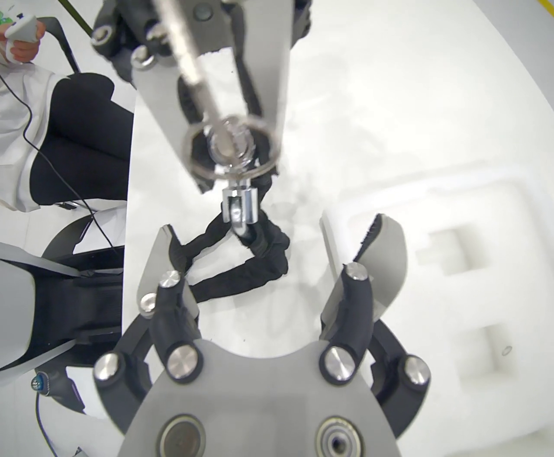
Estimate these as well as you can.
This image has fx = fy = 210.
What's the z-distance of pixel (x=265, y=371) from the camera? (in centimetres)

approx. 5.5 centimetres

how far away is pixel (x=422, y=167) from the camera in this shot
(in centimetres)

approx. 22.9 centimetres

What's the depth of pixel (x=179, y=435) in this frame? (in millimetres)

approx. 43 millimetres

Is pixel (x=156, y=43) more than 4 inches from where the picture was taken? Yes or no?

no

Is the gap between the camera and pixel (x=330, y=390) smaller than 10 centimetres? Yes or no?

yes

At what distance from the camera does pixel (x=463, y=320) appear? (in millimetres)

approx. 161 millimetres

